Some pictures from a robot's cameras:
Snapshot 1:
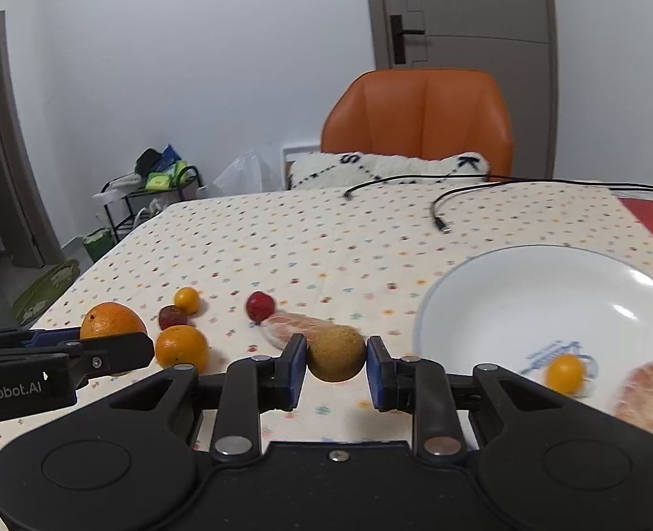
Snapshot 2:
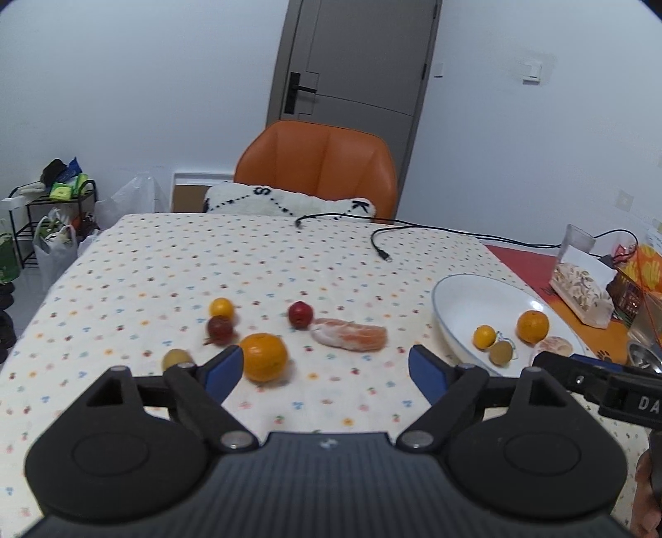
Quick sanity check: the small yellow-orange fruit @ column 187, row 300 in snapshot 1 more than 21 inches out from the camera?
No.

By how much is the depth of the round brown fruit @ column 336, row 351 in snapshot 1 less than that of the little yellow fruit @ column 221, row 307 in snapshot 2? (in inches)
5.6

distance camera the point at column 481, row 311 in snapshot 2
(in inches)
13.9

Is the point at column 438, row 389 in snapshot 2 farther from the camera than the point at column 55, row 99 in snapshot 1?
No.

